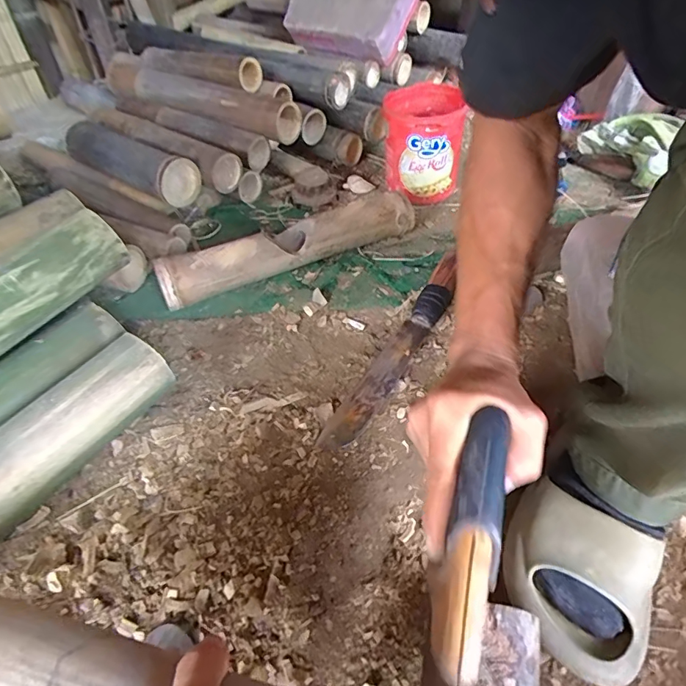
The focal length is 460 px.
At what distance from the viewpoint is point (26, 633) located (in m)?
0.26

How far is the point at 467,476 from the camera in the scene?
0.885 feet

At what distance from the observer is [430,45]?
1115 millimetres

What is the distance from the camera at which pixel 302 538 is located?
0.43 meters

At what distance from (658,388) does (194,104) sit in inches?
34.73

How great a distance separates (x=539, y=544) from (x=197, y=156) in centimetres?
72.3

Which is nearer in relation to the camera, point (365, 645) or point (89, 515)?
point (365, 645)

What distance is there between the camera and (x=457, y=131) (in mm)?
759

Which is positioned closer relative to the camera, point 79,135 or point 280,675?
point 280,675

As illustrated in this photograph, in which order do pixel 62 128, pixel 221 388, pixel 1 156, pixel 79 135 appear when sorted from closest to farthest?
pixel 221 388 < pixel 79 135 < pixel 1 156 < pixel 62 128

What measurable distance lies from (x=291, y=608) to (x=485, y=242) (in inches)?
13.57

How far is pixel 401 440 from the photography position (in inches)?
19.64

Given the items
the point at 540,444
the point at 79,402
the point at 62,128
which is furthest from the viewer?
the point at 62,128

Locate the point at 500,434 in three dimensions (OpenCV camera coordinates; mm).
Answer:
(96, 56, 280)

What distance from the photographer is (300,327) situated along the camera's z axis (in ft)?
2.05

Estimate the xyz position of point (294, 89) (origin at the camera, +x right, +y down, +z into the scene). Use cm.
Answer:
(-9.3, -48.4, 88.0)

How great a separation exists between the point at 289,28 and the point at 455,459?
1194mm

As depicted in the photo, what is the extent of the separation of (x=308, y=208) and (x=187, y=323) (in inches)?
13.02

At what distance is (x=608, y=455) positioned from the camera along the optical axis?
35.5 centimetres

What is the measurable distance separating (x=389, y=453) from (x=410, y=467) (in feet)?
0.09

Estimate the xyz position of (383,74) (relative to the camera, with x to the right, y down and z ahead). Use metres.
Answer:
(0.096, -0.635, 1.090)

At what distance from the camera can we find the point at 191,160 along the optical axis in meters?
0.73

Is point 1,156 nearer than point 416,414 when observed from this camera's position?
No
